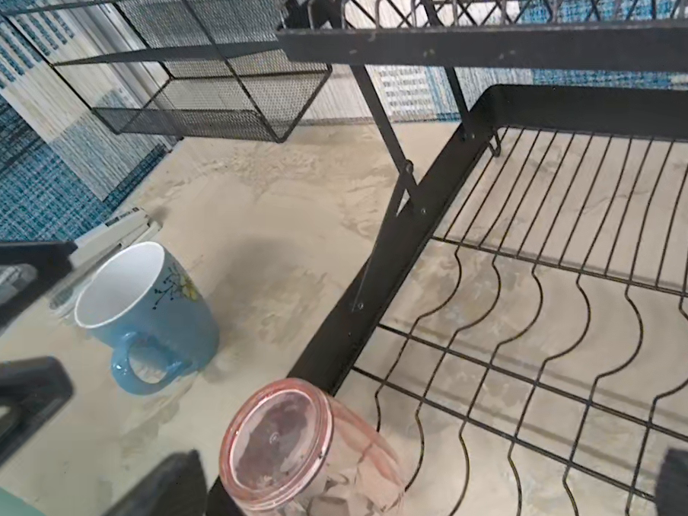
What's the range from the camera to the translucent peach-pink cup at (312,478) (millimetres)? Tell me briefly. In camera coordinates, the translucent peach-pink cup at (312,478) has a depth of 281 millimetres.
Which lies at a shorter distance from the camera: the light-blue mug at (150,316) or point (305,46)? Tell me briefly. The nearer to the camera, of the light-blue mug at (150,316) and point (305,46), is point (305,46).
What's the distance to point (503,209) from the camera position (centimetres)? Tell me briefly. Relative to the camera, point (503,209) sits at a depth of 46.9 centimetres.
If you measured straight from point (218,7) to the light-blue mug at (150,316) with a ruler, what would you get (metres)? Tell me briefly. The distance of point (218,7) from the light-blue mug at (150,316) is about 0.403 metres.
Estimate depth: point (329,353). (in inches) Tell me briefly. Along the camera's viewing axis, point (329,353) is 15.6 inches out.
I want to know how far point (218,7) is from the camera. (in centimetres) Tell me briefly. Point (218,7) appears at a camera distance of 66.9 centimetres.
